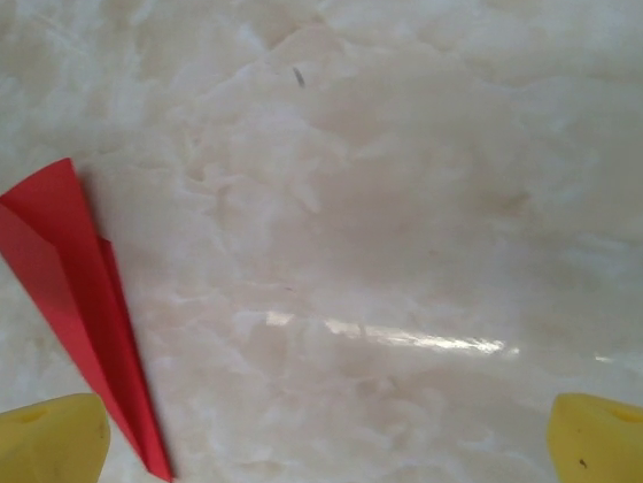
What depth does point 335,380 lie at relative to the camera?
0.19 metres

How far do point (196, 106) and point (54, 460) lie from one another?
201mm

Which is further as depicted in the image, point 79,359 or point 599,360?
point 79,359

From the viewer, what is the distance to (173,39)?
0.26 meters

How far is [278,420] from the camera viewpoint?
195 millimetres

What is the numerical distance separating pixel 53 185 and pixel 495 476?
0.878 ft

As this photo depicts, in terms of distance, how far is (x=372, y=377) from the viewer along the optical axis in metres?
0.18

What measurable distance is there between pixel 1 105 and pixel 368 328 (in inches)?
12.28

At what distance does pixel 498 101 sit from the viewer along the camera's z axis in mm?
179

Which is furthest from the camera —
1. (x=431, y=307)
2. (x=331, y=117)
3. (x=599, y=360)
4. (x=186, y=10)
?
(x=186, y=10)

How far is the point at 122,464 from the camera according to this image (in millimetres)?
227

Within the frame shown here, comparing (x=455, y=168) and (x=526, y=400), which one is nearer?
(x=526, y=400)

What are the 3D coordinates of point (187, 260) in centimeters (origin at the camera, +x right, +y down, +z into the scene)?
(-6.8, 1.0, 23.0)

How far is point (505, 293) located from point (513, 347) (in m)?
0.02

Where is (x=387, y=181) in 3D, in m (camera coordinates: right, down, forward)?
(0.028, -0.026, 0.193)

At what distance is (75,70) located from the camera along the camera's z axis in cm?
29.3

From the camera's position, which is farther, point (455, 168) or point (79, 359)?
point (79, 359)

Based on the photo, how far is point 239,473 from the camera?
0.20 m

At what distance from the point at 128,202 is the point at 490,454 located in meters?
0.22

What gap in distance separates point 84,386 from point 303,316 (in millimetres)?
139

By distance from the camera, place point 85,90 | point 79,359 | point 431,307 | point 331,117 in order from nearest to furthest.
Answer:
point 431,307 → point 331,117 → point 79,359 → point 85,90

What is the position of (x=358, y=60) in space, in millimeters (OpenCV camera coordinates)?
(17, -83, 208)

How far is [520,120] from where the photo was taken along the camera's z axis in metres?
0.17
